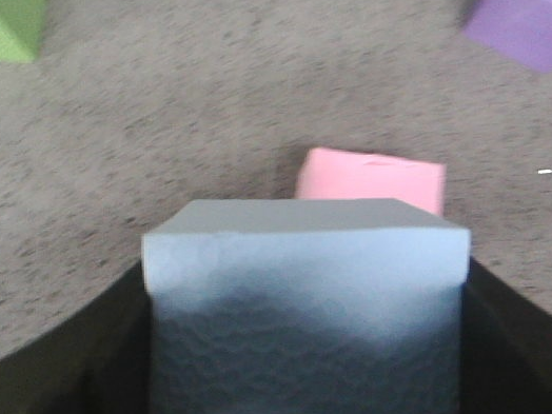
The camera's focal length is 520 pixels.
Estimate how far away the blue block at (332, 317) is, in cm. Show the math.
Actual size ≈ 5.5 cm
Opposite edges: (154, 317), (459, 317)
Size in the image = 459 - 154 = 305 px
Depth = focal length × actual size / size in the image = 520 × 5.5 / 305 = 9.4 cm
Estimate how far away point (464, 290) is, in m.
0.095
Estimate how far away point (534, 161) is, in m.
0.312
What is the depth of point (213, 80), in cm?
30.5
